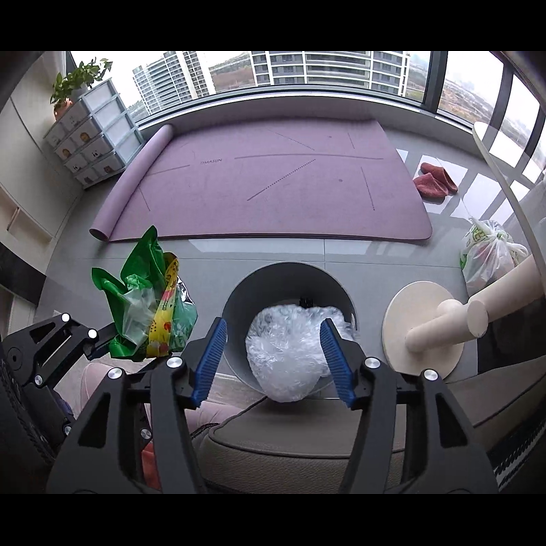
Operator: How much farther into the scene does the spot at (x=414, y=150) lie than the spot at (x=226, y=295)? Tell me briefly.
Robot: Roughly 26.6 cm farther from the camera.
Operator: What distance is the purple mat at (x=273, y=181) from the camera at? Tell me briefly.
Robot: Somewhere near 84.4 cm.
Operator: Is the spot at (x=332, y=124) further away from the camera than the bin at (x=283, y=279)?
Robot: yes
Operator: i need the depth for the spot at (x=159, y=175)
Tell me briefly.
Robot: Estimated at 100.9 cm.
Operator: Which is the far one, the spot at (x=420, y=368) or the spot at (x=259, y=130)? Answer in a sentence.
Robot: The spot at (x=259, y=130) is farther.
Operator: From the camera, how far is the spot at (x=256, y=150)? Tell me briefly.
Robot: 96.6 cm from the camera.
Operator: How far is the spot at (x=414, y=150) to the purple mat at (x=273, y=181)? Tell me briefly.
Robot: About 95.3 cm, straight-line.
